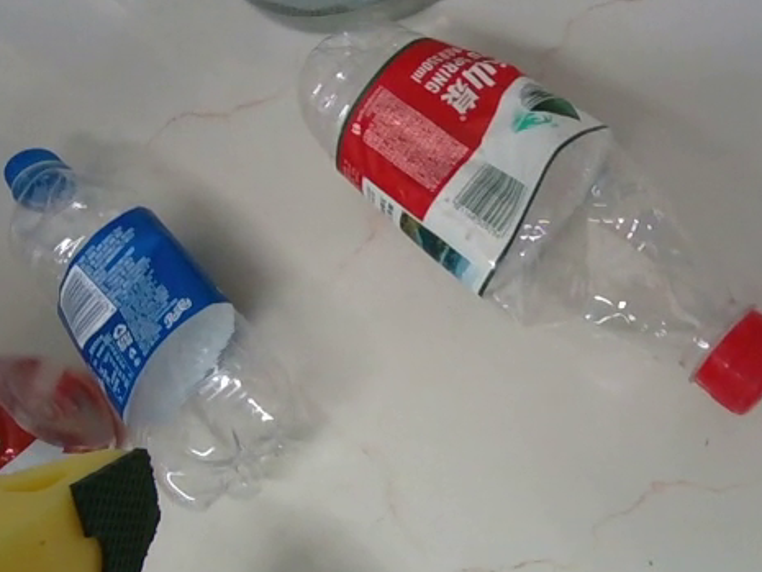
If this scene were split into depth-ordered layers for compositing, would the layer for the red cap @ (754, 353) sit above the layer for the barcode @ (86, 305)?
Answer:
Yes
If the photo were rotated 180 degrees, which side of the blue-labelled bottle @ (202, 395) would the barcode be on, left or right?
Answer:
Right
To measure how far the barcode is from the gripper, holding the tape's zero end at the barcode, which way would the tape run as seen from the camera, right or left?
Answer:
Right
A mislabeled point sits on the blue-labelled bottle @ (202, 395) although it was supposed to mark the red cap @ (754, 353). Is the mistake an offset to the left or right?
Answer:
Left
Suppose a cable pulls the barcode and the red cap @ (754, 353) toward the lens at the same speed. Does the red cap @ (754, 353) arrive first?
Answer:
Yes
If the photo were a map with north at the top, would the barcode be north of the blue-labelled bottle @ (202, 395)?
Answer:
Yes
